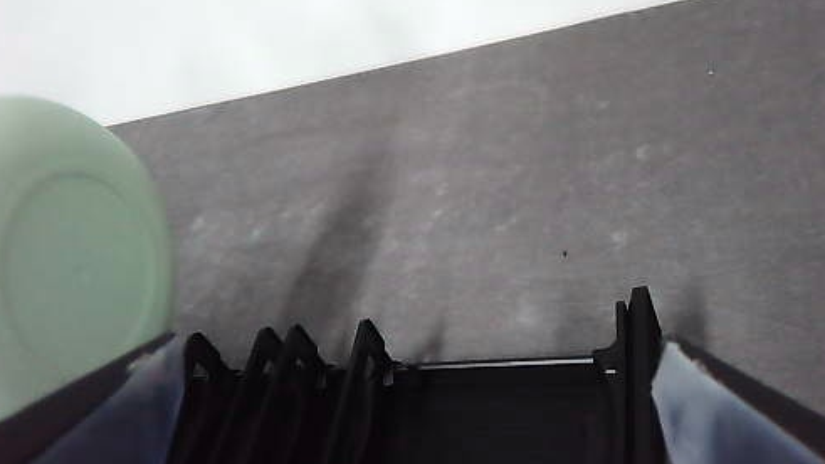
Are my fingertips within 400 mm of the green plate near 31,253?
Yes.
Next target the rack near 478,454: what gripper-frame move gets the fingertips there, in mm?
35 right / 233 down / 257 forward
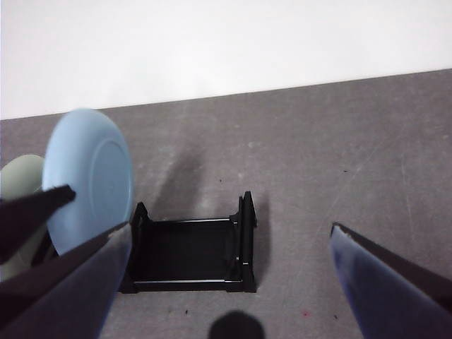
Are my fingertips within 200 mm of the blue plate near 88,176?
No.
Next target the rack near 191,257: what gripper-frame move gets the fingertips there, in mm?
62 left / 232 down / 291 forward
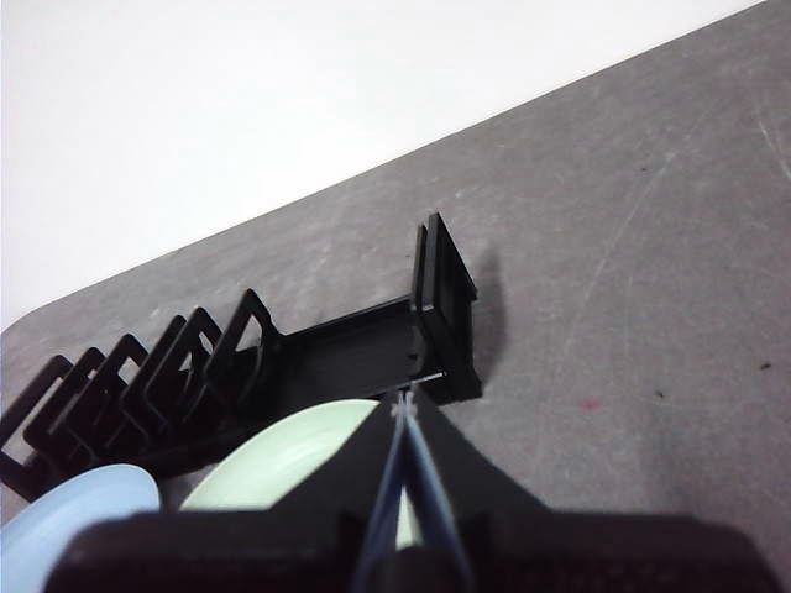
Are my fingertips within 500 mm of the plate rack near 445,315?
Yes.
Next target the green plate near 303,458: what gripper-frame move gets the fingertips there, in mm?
63 left / 147 down / 170 forward
